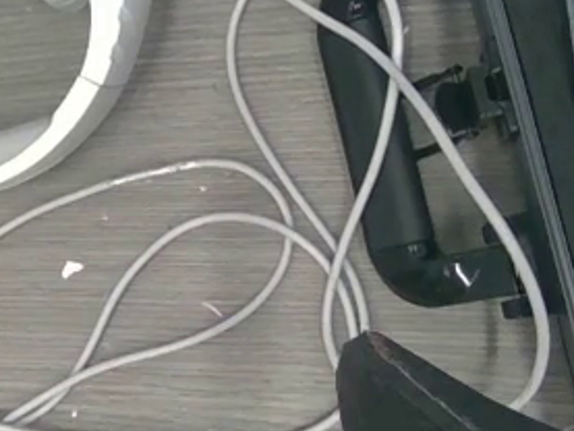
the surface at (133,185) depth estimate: 38.6cm.
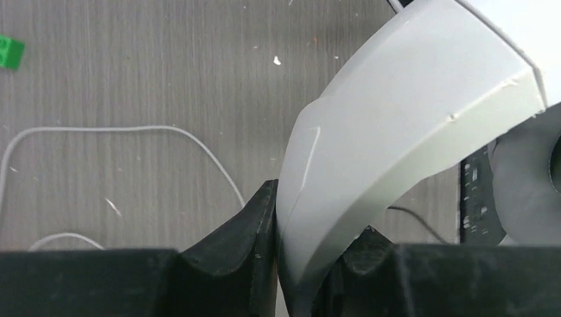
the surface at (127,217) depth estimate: 42.5cm.
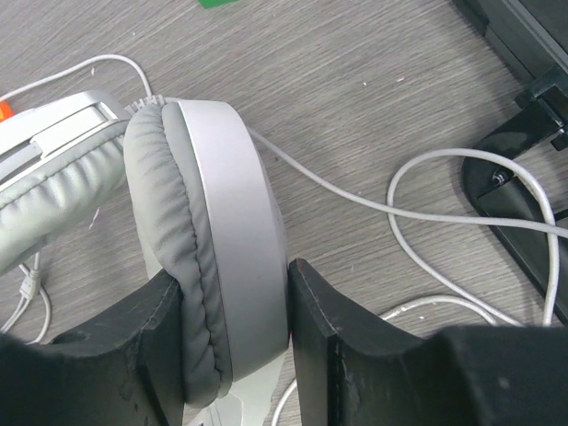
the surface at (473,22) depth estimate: 23.5cm.
